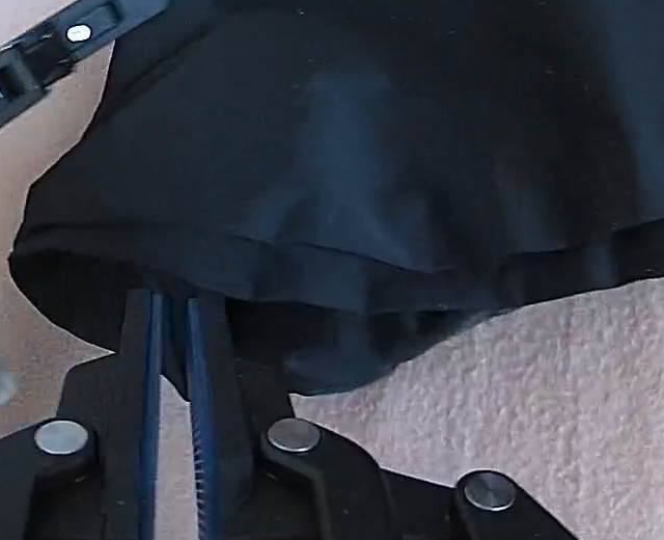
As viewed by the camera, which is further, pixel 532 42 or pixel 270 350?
pixel 270 350

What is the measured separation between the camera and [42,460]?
7.4cm

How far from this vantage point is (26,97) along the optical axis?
0.15 m

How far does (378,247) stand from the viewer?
14.6 centimetres

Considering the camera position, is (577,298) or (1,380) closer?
(577,298)

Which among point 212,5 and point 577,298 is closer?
point 577,298

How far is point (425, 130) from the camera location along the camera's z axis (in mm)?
149

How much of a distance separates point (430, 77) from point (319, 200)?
42 mm

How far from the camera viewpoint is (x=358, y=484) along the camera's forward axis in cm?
7.8

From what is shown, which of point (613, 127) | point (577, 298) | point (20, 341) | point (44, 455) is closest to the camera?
point (44, 455)

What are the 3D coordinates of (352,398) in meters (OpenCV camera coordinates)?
(0.007, 0.036, 0.181)

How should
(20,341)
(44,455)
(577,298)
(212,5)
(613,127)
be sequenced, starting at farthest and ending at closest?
(20,341), (212,5), (577,298), (613,127), (44,455)

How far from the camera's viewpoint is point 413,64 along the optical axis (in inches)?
6.08

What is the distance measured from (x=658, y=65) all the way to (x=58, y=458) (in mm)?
137

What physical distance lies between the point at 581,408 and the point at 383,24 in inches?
4.40

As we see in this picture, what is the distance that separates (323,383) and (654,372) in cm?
8.4

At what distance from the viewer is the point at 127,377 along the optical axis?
0.10m

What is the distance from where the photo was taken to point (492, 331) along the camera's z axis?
164 millimetres

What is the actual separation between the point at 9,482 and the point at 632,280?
12.8cm

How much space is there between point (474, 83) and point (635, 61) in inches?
1.57

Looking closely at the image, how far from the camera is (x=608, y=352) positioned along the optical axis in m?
0.15

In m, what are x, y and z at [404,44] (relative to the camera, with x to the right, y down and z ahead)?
(0.020, -0.057, 0.159)

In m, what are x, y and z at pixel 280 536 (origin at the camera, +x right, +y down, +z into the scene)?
(-0.005, 0.033, 0.074)
